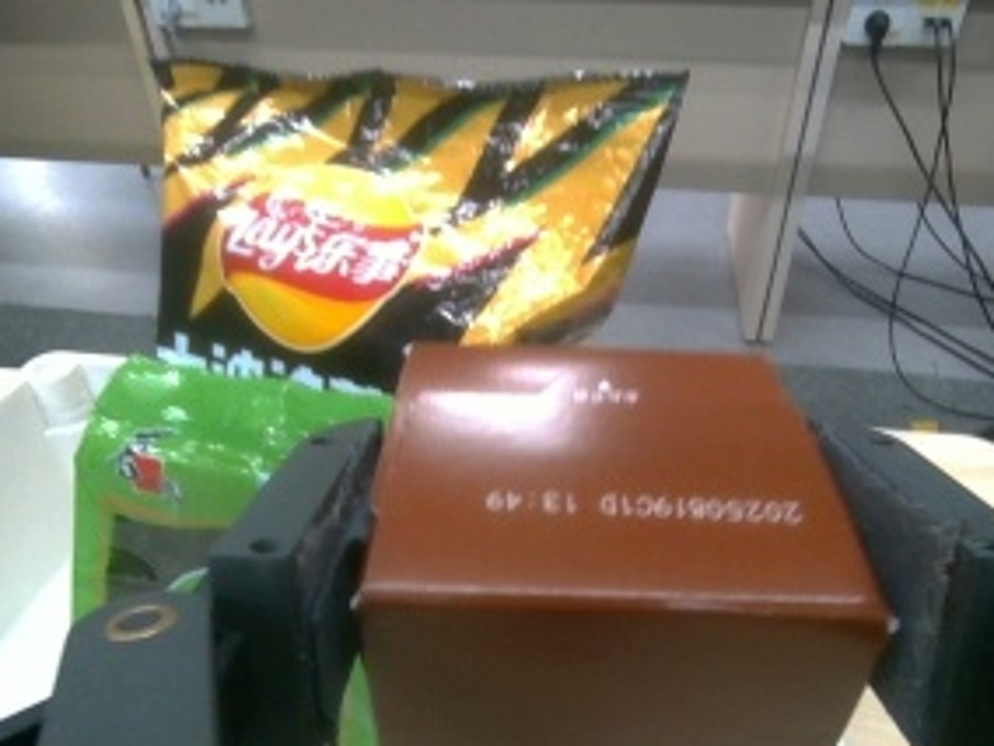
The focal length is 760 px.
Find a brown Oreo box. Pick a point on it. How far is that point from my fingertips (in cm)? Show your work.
Where the fingertips would meet: at (585, 466), depth ≈ 11.2 cm
Brown Oreo box: at (624, 607), depth ≈ 7.2 cm
Ahead = object depth - fingertip depth = 7.2 - 11.2 = -4.0 cm
Right of the fingertips ≈ 0.1 cm
Down from the fingertips ≈ 1.1 cm
Total distance = sqrt(ahead^2 + right^2 + down^2) = sqrt((-4.0)^2 + 0.1^2 + 1.1^2) = 4.1 cm
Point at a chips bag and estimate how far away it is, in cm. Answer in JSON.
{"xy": [397, 211], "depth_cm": 20.3}
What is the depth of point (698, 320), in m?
1.702
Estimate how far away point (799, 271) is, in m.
1.875
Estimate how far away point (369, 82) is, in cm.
21.3
